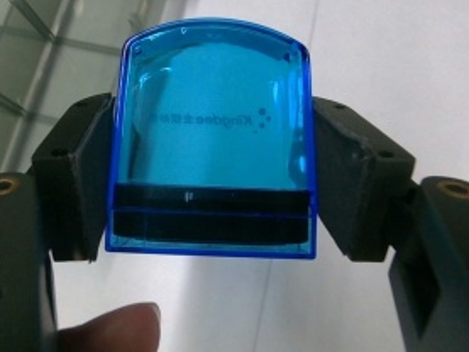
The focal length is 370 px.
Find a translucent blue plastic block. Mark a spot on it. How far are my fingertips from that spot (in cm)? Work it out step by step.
Where the fingertips would meet: pixel (199, 143), depth ≈ 10.8 cm
Translucent blue plastic block: pixel (214, 197), depth ≈ 9.3 cm
Forward = object depth - fingertip depth = 9.3 - 10.8 = -1.5 cm
Right of the fingertips ≈ 0.3 cm
Down from the fingertips ≈ 1.4 cm
Distance = sqrt(forward^2 + right^2 + down^2) = sqrt((-1.5)^2 + 0.3^2 + 1.4^2) = 2.1 cm
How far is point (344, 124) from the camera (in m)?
0.09
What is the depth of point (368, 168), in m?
0.08
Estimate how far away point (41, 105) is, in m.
0.21
